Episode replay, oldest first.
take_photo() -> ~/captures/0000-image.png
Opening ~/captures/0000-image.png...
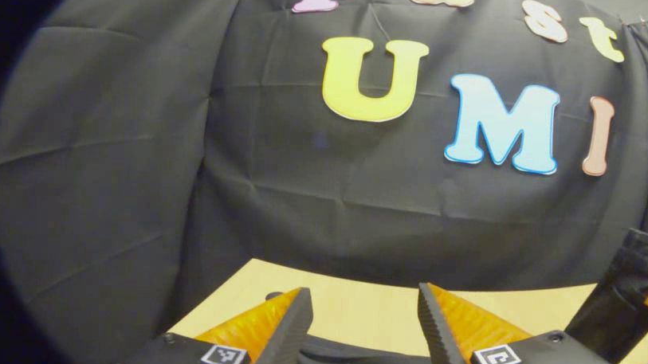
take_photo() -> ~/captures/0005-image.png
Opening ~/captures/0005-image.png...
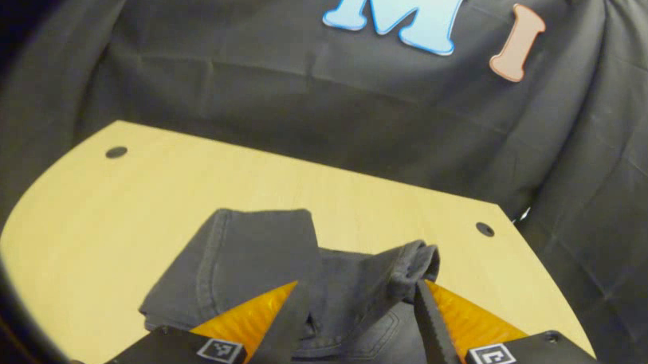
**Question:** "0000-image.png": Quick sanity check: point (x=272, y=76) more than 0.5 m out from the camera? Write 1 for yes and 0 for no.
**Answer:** 1

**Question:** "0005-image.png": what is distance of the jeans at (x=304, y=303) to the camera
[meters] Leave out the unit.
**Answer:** 0.124

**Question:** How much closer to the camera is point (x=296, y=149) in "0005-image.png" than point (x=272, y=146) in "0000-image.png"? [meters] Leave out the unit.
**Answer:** 0.145

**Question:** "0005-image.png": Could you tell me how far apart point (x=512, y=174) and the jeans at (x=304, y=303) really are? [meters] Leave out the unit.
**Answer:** 0.883

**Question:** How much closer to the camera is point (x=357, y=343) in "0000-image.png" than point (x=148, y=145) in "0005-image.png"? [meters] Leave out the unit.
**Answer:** 0.133

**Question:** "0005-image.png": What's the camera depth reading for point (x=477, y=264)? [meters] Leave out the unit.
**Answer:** 0.393

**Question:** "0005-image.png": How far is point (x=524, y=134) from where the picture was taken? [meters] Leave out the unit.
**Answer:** 0.627

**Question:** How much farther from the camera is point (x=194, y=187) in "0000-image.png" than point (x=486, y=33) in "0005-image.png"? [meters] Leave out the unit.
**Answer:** 0.587

